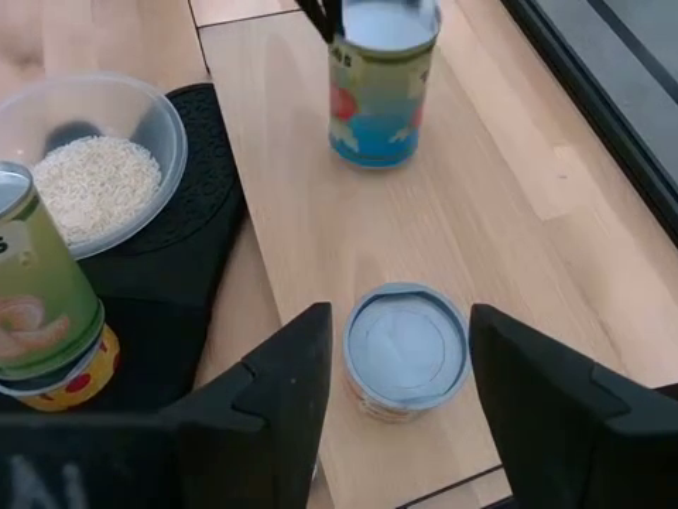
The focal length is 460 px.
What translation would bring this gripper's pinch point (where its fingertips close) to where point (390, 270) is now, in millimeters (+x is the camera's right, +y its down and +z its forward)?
(19, -7, 199)

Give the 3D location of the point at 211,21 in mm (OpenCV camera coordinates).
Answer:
(-115, -210, 417)

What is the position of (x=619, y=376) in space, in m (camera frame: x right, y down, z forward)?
(0.043, 0.019, 0.068)

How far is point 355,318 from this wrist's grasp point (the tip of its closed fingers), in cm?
12.5

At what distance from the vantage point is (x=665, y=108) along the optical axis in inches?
64.40

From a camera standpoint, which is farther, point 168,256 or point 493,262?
point 168,256

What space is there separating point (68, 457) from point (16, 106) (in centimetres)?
40.7

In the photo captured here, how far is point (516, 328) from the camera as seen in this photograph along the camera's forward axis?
0.288ft

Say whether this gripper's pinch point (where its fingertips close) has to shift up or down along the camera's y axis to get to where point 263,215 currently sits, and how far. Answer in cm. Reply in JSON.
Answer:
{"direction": "up", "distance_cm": 4.6}

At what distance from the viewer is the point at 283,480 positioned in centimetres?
6.6

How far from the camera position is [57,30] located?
470 millimetres

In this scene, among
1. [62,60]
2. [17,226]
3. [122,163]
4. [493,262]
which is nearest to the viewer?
[17,226]

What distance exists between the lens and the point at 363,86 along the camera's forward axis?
0.278m

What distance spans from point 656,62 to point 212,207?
2.072 meters

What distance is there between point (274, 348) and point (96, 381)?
255mm

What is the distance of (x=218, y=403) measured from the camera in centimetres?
6.2

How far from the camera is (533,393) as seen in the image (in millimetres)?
74

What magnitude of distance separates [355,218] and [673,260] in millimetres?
271

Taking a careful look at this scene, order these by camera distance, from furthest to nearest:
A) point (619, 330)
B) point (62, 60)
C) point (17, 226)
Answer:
point (62, 60), point (619, 330), point (17, 226)

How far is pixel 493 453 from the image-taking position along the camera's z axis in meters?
0.259

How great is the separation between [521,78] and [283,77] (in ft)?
0.803

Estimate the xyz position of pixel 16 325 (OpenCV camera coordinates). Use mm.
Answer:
(-163, 36, 238)

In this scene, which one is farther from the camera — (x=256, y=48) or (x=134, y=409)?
(x=256, y=48)

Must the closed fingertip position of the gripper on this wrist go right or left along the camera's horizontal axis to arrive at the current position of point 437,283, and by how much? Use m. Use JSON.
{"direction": "right", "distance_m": 0.050}

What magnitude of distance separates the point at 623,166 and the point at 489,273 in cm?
20.8

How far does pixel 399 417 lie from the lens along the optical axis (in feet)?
0.818

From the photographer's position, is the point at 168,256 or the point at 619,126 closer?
the point at 168,256
